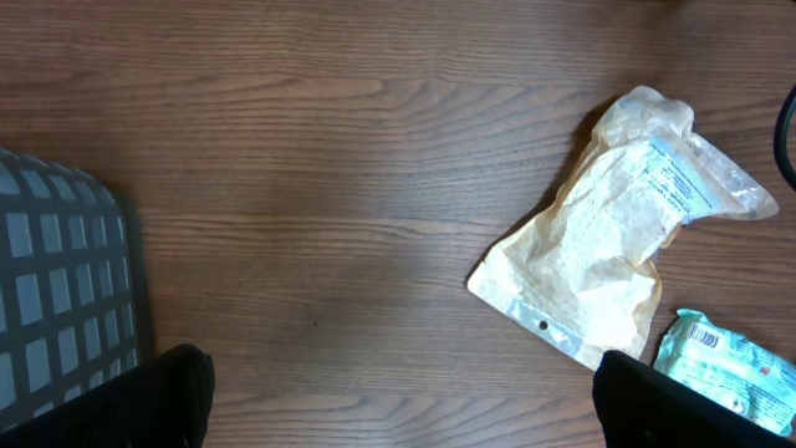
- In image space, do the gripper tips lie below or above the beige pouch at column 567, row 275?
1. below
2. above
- 1. below
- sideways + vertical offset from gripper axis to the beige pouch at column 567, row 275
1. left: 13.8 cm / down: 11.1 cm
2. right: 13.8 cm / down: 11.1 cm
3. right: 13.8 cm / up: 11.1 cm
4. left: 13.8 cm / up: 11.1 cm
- 2. right: 13.8 cm / down: 11.1 cm
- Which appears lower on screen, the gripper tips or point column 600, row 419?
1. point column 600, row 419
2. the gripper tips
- 1. point column 600, row 419
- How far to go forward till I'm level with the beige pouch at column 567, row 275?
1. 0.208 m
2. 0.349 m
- 1. 0.208 m
